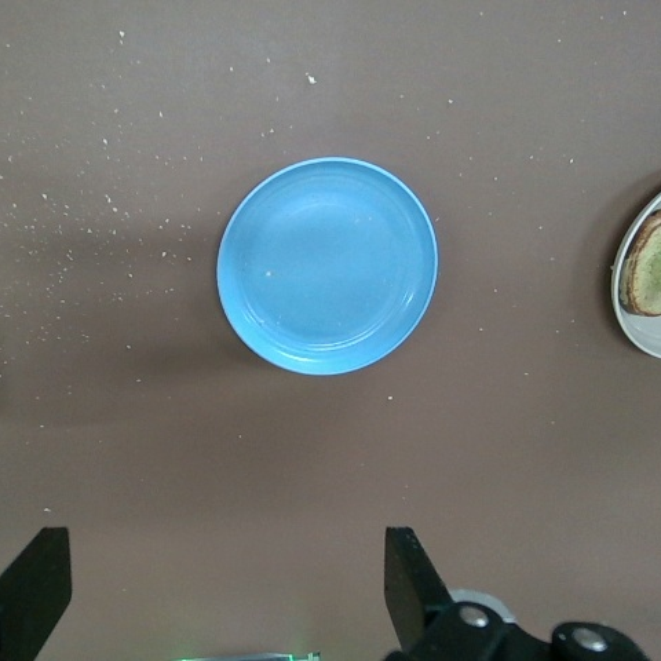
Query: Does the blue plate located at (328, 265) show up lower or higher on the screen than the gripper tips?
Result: higher
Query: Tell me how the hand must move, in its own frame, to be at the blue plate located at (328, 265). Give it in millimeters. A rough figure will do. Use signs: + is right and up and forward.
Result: [69, 99, 339]
